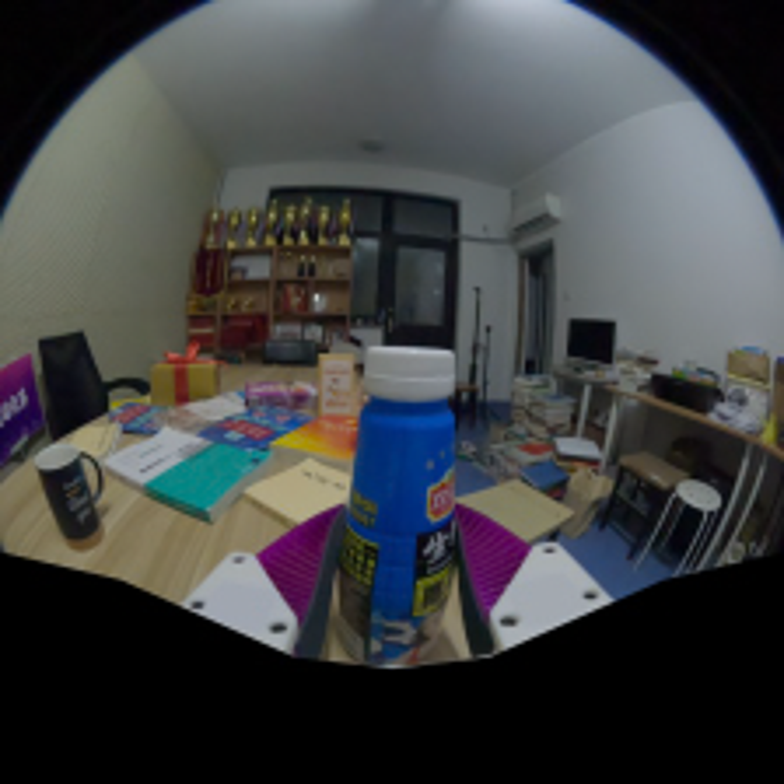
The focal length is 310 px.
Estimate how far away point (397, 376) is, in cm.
11.0
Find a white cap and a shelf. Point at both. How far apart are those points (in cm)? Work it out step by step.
White cap: at (407, 369), depth ≈ 11.0 cm
Shelf: at (281, 267), depth ≈ 294.2 cm
Offset across the image ≈ 178.0 cm
Depth offset = 294.2 - 11.0 = 283.2 cm
Distance = sqrt(offset across the image^2 + depth offset^2) = sqrt(178.0^2 + 283.2^2) = 334.5 cm
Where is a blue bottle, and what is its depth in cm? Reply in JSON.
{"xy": [404, 502], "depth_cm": 10.6}
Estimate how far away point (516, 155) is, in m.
2.40
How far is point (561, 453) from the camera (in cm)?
158.2
